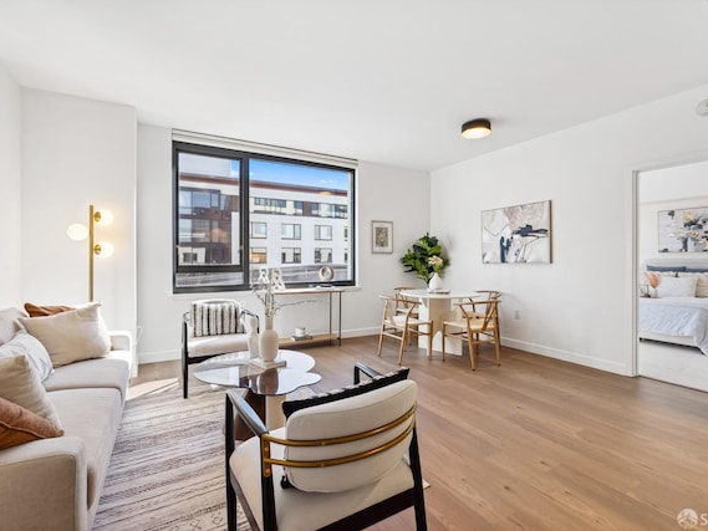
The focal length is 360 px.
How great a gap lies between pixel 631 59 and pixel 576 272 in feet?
7.19

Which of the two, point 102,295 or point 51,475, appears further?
point 102,295

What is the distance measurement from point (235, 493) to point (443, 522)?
930 millimetres

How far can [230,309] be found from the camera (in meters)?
3.64

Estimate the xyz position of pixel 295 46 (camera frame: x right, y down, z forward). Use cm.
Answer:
(-42, -157, 255)

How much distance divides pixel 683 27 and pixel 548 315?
9.79 ft

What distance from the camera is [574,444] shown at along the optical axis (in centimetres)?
224

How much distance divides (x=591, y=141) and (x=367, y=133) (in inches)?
97.9

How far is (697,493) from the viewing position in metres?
1.75

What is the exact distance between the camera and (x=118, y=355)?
110 inches

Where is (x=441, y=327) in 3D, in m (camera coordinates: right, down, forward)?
(1.09, 0.78, 4.42)

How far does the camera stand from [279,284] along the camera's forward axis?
4.89 meters

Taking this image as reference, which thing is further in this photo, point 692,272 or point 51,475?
point 692,272

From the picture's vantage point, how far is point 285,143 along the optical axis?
472 cm

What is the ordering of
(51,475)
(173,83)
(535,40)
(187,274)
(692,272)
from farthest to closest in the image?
(692,272) → (187,274) → (173,83) → (535,40) → (51,475)

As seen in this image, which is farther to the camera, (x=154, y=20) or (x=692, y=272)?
(x=692, y=272)

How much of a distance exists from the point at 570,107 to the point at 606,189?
37.7 inches

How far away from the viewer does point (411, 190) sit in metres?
5.97

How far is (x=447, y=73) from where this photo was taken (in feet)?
9.49

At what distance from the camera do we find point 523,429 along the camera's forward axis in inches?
96.5

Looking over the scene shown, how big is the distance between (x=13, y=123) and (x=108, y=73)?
975 millimetres

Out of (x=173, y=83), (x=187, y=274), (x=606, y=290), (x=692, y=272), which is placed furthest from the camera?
(x=692, y=272)

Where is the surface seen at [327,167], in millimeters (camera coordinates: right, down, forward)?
(-392, -1493, 5406)
